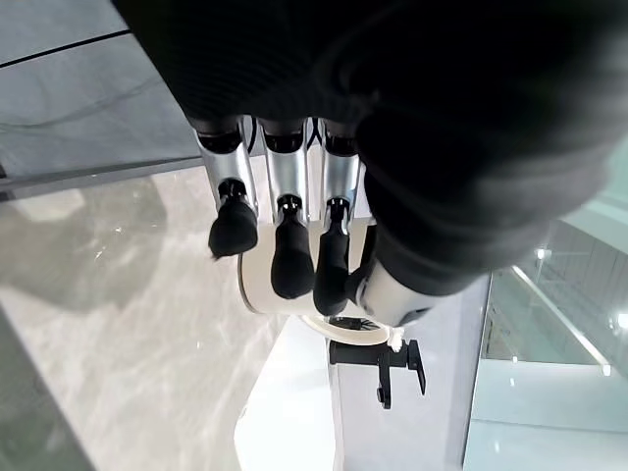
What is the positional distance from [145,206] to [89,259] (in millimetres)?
41

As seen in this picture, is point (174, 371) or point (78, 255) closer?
point (78, 255)

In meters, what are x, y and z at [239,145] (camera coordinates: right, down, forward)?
(-0.031, -0.042, 0.118)

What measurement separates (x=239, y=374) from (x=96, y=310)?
15.2cm

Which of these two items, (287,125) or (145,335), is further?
(145,335)

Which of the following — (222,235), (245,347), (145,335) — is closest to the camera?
(222,235)

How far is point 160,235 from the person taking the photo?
17.0 centimetres

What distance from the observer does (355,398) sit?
2.640ft

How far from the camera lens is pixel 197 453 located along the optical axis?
0.664 ft

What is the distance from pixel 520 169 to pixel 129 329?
6.52 inches

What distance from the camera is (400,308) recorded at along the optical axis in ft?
0.29

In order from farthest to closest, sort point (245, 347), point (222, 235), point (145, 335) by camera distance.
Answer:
point (245, 347) → point (145, 335) → point (222, 235)

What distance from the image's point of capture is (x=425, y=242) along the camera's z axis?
0.06 m

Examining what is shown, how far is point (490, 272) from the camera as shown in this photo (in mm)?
67

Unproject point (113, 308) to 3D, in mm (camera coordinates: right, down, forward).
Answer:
(-95, 24, 139)

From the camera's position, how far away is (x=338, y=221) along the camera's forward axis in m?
0.14

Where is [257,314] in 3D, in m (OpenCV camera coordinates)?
(-0.062, 0.058, 0.297)

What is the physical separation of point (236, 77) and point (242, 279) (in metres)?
0.20

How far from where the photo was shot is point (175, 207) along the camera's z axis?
0.18 m

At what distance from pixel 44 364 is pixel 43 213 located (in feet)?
0.19

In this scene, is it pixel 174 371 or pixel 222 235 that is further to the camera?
pixel 174 371

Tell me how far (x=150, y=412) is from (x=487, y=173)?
18.8 centimetres

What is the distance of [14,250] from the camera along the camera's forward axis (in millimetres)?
104
